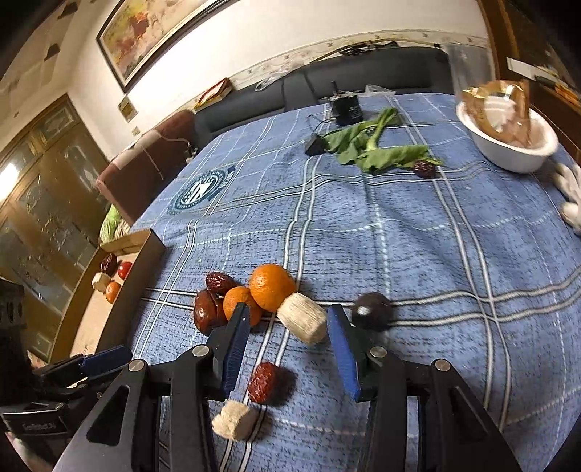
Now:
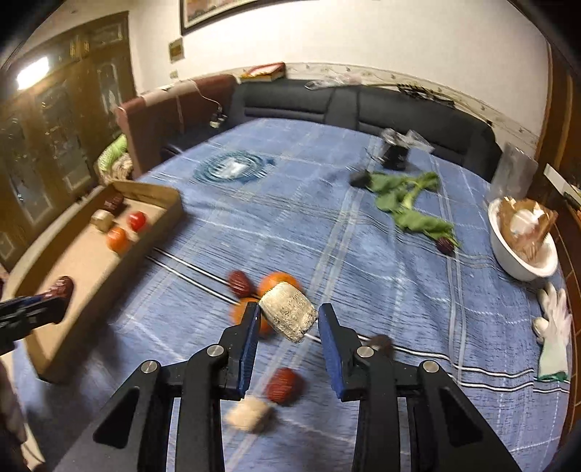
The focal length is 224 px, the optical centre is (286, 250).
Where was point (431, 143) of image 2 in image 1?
[392, 89]
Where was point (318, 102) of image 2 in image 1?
[273, 98]
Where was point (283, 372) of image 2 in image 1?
[263, 368]
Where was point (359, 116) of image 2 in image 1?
[316, 94]
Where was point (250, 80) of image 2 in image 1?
[203, 106]
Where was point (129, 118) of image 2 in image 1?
[108, 187]
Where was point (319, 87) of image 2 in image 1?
[268, 85]
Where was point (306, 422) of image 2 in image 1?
[304, 420]
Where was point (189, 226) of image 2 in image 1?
[170, 257]
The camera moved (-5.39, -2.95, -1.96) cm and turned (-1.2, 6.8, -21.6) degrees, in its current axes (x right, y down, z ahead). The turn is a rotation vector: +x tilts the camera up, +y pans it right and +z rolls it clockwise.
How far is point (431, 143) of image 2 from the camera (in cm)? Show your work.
Same point in image 1: (392, 89)
Lens distortion: too large to triangulate
Depth ≈ 88.6 cm
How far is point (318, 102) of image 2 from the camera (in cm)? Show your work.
Same point in image 1: (273, 98)
Lens distortion: too large to triangulate
Depth ≈ 108.9 cm
